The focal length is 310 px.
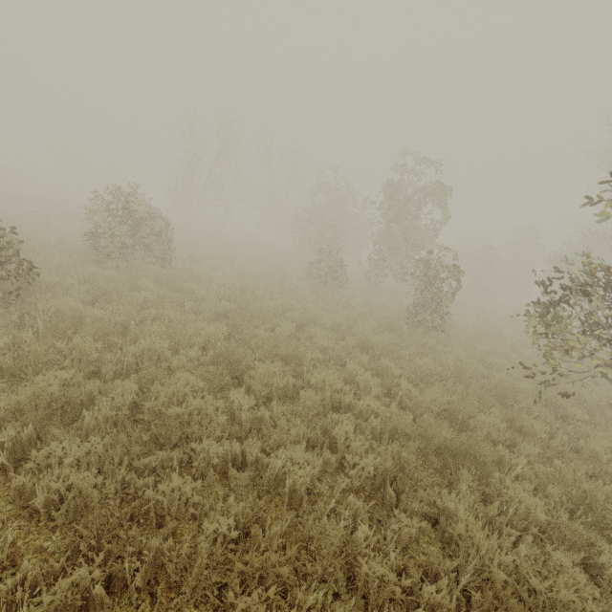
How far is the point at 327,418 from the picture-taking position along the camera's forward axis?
5.06 metres

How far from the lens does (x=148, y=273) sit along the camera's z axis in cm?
1006

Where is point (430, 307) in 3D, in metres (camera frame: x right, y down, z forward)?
(4.53, 0.05, 11.11)

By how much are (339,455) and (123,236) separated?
1012cm

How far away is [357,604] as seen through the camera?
267cm

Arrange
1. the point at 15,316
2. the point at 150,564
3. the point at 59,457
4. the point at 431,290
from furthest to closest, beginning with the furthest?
the point at 431,290 → the point at 15,316 → the point at 59,457 → the point at 150,564

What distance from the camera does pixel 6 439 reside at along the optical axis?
3.10 m

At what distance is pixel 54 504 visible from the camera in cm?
290

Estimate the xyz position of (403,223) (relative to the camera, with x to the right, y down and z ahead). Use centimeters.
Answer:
(520, -443, 1639)

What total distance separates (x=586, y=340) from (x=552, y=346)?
19.5 inches

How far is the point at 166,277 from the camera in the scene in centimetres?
964

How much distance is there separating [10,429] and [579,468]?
790 centimetres

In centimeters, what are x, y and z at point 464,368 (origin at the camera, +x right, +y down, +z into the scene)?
(402, 159, 778)

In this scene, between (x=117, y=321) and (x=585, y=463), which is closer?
(x=585, y=463)

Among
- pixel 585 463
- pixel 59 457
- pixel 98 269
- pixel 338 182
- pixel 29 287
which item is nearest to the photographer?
pixel 59 457

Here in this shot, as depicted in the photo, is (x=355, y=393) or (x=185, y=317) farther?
(x=185, y=317)

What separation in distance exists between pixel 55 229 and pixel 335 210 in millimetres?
19407

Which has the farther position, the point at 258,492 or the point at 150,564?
the point at 258,492

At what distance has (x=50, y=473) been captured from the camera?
9.51 ft

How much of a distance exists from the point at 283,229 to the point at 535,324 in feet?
101

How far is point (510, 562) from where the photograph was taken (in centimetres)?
295

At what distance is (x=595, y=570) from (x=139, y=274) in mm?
11075
